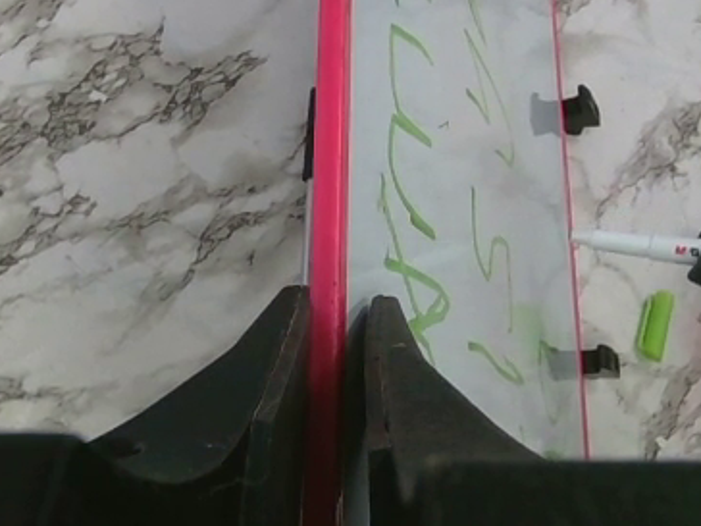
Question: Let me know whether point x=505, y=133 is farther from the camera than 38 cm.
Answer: no

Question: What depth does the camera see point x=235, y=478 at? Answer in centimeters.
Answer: 6.9 cm

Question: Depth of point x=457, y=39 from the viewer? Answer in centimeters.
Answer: 23.1 cm

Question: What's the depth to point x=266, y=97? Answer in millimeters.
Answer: 403 mm

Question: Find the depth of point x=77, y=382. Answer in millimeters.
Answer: 340 mm

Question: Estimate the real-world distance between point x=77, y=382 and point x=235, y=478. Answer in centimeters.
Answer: 29.5 cm

